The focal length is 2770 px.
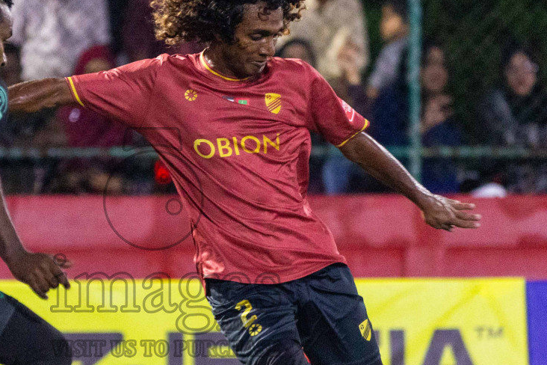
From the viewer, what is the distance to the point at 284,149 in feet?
32.4

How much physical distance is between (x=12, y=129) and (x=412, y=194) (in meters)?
6.48

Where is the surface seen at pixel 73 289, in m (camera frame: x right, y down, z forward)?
(-1.02, 0.55, 14.17)

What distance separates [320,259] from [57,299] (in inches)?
180

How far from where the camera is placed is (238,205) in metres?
9.70

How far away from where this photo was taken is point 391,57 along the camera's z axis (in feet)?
57.6

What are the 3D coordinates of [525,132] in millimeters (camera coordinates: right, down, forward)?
(1574, -314, 17397)

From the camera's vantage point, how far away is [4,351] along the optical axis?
8.39 metres

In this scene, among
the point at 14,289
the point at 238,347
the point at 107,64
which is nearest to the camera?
the point at 238,347

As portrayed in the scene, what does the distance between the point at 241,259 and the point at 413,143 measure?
657 centimetres

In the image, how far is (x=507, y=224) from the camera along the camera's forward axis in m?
15.7

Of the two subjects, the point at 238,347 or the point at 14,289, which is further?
the point at 14,289

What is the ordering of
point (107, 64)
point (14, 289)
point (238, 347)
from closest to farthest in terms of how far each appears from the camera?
point (238, 347), point (14, 289), point (107, 64)

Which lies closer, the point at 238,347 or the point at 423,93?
the point at 238,347

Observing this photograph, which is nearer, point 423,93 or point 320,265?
point 320,265

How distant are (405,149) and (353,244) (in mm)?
868

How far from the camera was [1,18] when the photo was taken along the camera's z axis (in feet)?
28.8

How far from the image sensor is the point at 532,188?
1712 centimetres

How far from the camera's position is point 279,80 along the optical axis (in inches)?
391

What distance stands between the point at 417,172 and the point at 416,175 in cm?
5

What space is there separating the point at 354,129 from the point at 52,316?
431cm

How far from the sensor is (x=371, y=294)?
14537 mm

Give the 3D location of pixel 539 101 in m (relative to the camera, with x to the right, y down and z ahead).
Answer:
(1.67, -0.51, 17.48)
